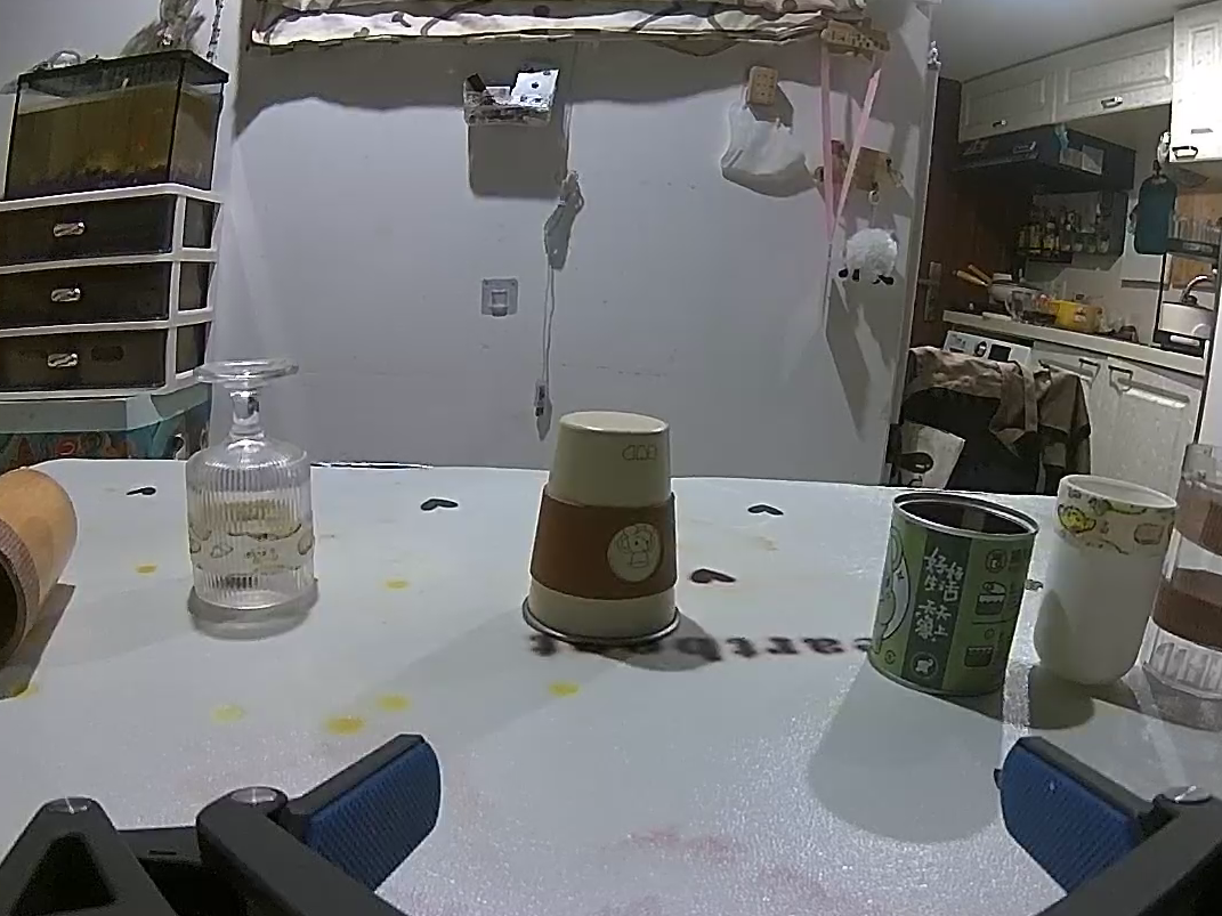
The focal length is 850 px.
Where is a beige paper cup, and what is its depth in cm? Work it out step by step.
Location: (605, 549)
Edges: (537, 526), (672, 526)
Size in pixels = 672 - 537 = 135 px
Actual size ≈ 6.6 cm
Depth = focal length × actual size / size in pixels = 850 × 6.6 / 135 = 41.6 cm
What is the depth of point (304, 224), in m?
1.11
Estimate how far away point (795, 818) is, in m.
0.29
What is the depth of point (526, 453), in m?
1.29
